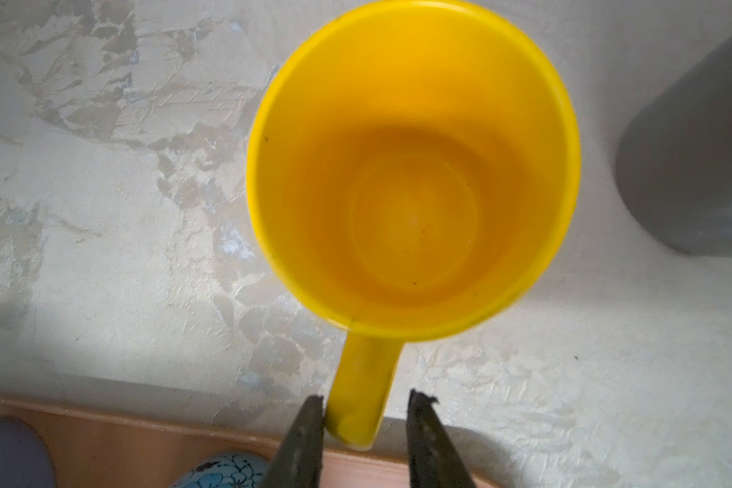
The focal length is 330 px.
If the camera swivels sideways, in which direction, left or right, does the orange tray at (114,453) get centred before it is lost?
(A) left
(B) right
(A)
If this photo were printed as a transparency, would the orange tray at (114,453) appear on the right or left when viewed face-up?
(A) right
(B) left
(B)
